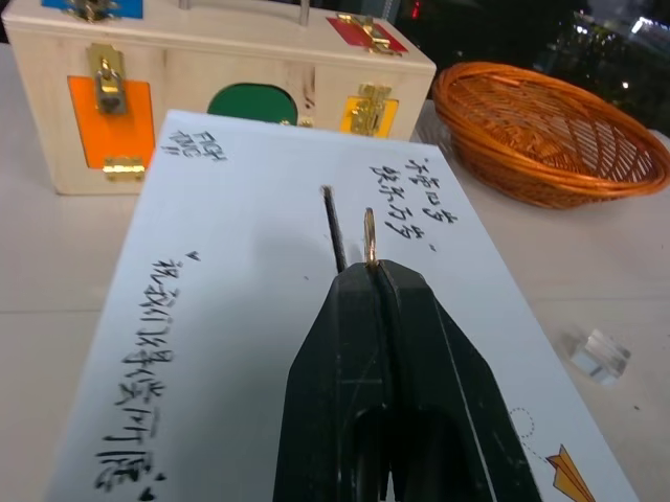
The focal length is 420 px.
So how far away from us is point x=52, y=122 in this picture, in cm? 27.2
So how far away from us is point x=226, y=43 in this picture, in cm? 27.1
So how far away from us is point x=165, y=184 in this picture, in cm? 14.0
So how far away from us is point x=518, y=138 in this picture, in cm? 52.1
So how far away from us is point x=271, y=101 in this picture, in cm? 30.5
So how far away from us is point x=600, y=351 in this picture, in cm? 30.9
